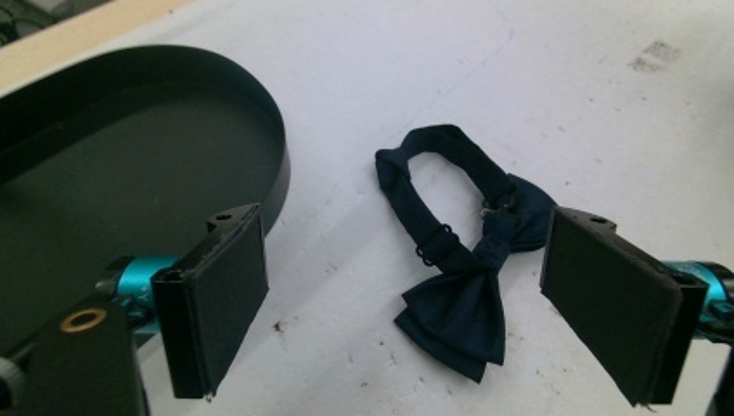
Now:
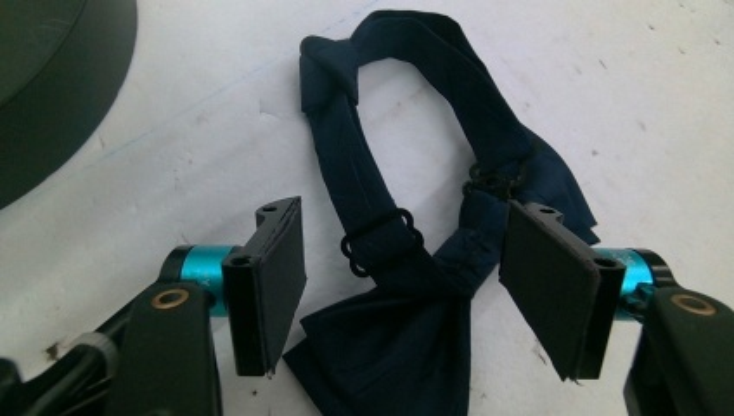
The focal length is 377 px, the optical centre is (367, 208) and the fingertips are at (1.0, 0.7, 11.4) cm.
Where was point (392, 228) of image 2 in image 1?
[441, 235]
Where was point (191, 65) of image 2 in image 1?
[318, 176]
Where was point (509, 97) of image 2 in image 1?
[499, 160]
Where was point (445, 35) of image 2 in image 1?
[452, 134]
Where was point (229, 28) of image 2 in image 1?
[335, 154]
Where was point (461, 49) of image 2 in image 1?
[461, 139]
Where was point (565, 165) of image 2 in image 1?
[543, 192]
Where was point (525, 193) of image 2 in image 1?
[520, 211]
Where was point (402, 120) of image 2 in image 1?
[438, 185]
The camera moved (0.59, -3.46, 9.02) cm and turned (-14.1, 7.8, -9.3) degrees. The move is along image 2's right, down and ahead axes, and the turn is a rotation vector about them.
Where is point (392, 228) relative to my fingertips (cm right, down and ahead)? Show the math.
Match in image 1: (441, 235)
Lens distortion: small
Without the rotation = (441, 235) rotated by (14.1, -7.8, 9.3) degrees = (391, 150)
Parallax in y = 150 - 228 = -78 px
Pixels from centre = 150 - 208 = -58 px
Depth = (focal length × move down - pixels from centre × move ahead) / parallax = (377 × (-3.46) - (-58) × 9.02) / (-78) = (-1304.42 - (-523.16)) / (-78) = -781.26 / (-78) = 10.0 cm
Right of the camera = (x - centre x) × depth / focal length = (392 - 367) × 10.0 / 377 = 0.7 cm
Down from the camera = (y - centre y) × depth / focal length = (228 - 208) × 10.0 / 377 = 0.5 cm
From the fingertips = (right, down, depth) - fingertips = (0.7, 0.5, 10.0) - (1.0, 0.7, 11.4) = (-0.3, -0.2, -1.4) cm
Between the fingers? yes
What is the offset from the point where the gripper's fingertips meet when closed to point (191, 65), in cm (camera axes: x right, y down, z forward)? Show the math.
Match in image 1: (318, 176)
Lens distortion: small
Without the rotation = (318, 176) rotated by (14.1, -7.8, 9.3) degrees = (274, 64)
Parallax in x = 274 - 191 = 83 px
Pixels from centre = 274 - 367 = -93 px
Depth = (focal length × move right - pixels from centre × move ahead) / parallax = (377 × 0.59 - (-93) × 9.02) / 83 = (222.43 - (-838.86)) / 83 = 1061.29 / 83 = 12.8 cm
Right of the camera = (x - centre x) × depth / focal length = (191 - 367) × 12.8 / 377 = -6.0 cm
Down from the camera = (y - centre y) × depth / focal length = (65 - 208) × 12.8 / 377 = -4.9 cm
From the fingertips = (right, down, depth) - fingertips = (-6.0, -4.9, 12.8) - (1.0, 0.7, 11.4) = (-7.0, -5.6, 1.4) cm
Between the fingers? no
